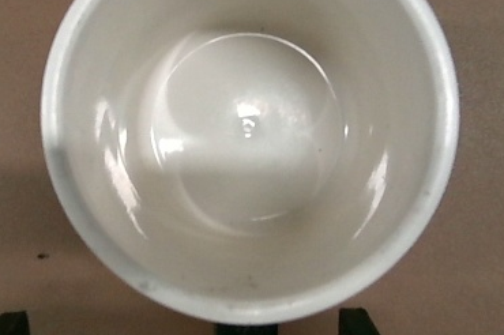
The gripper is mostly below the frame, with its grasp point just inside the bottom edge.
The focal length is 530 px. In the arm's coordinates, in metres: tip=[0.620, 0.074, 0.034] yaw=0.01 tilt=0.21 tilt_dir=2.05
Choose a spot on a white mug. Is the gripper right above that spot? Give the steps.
White mug: at (251, 115)
Going straight down, the gripper lands at: (201, 290)
Offset right in the picture ≈ 0.021 m
Offset up in the picture ≈ 0.068 m
Picture right, in the arm's axes = (cos(yaw), sin(yaw)) = (cos(0.01), sin(0.01)) = (1.000, 0.010)
Picture up, in the arm's axes = (-sin(yaw), cos(yaw)) = (-0.010, 1.000)
Move = offset right · picture right + offset up · picture up = 0.021 · (1.000, 0.010) + 0.068 · (-0.010, 1.000) = (0.020, 0.068) m
New position = tip + move = (0.620, 0.074) + (0.020, 0.068) = (0.640, 0.142) m
Length of the move = √(0.020² + 0.068²) = 0.071 m
Lined up (within 0.02 m)? 0.071 ≥ 0.02, so no
